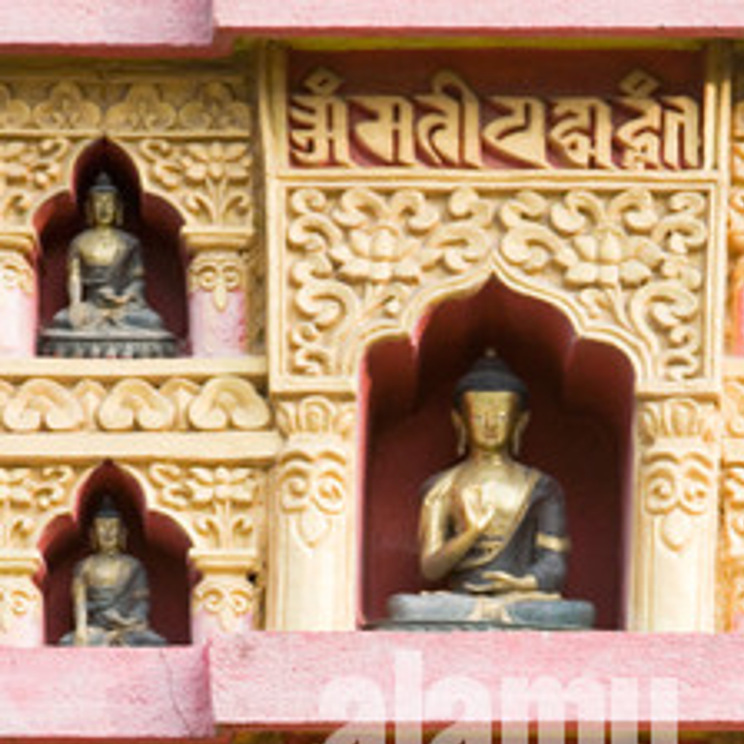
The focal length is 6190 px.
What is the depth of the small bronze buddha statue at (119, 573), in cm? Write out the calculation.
Opposite edges: (107, 497), (107, 647)
Actual size ≈ 40.2 cm
Apparent size = 647 − 497 = 150 px
Distance from the camera = focal length × actual size ÷ apparent size = 6190 × 40.2 ÷ 150 = 1658.9 cm
